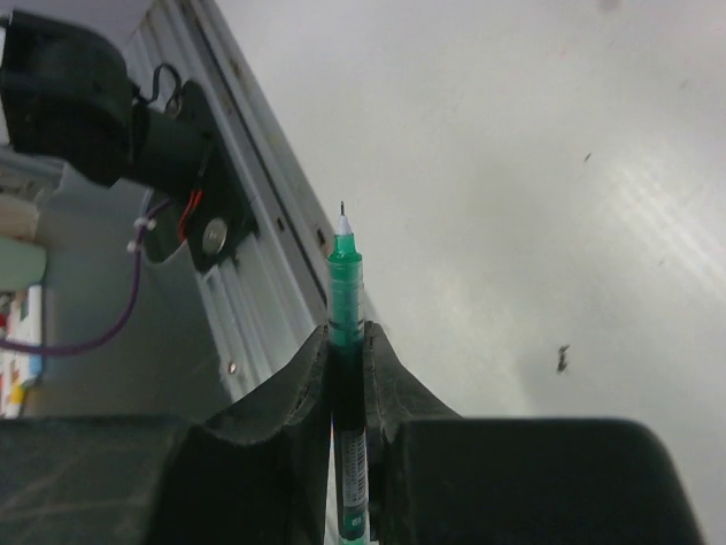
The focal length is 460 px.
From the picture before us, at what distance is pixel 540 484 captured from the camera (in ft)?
0.105

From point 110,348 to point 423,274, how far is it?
0.349m

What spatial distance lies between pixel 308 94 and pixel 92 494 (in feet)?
1.109

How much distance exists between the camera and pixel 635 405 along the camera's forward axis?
0.570 feet

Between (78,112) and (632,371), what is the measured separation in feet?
1.092

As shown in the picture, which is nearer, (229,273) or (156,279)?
(229,273)

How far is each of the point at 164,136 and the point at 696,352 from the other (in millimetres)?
357

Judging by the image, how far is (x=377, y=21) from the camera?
12.04 inches

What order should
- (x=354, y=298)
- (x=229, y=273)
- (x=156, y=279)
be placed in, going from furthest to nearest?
(x=156, y=279) > (x=229, y=273) > (x=354, y=298)

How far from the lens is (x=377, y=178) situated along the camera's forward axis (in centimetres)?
27.8

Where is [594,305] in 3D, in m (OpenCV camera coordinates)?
(0.098, 0.014, 0.190)

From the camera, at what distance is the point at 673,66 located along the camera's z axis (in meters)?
0.189

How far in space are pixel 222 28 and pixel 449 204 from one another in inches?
13.09

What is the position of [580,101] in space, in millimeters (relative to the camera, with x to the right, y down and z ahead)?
(102, -80, 210)

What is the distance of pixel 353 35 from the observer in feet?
1.043

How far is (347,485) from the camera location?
0.134 metres

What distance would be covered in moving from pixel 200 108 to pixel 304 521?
0.414m

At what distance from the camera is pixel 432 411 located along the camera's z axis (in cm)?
8.0

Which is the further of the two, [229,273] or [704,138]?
[229,273]

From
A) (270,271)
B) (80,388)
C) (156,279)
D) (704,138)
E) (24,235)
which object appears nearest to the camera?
(704,138)

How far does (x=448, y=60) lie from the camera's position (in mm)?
262

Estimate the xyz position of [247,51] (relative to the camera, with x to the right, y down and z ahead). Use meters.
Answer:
(-0.102, -0.196, 0.400)

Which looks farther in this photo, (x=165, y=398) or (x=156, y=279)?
(x=156, y=279)
